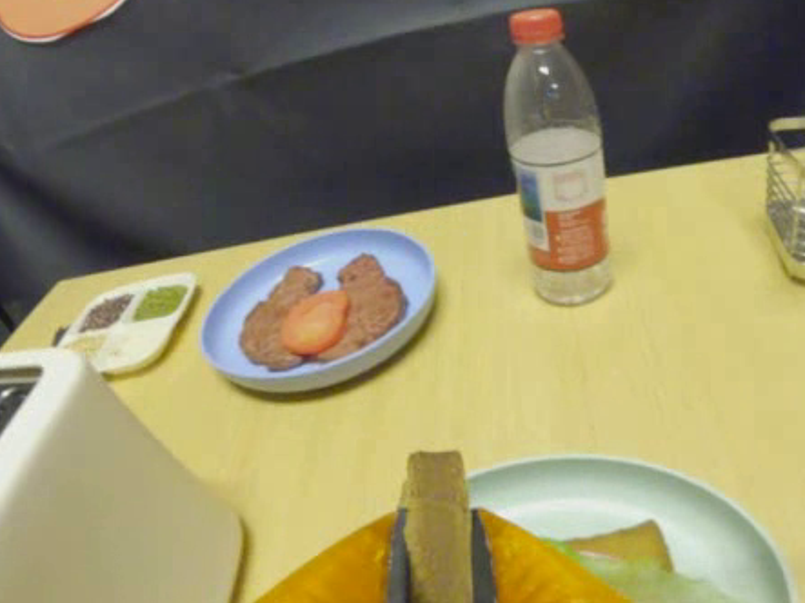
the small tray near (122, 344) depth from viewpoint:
50.6cm
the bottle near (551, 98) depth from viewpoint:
35.5cm
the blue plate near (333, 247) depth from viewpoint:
57.3cm
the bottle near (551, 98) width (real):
6.0cm
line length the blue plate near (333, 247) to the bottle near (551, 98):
30.1cm
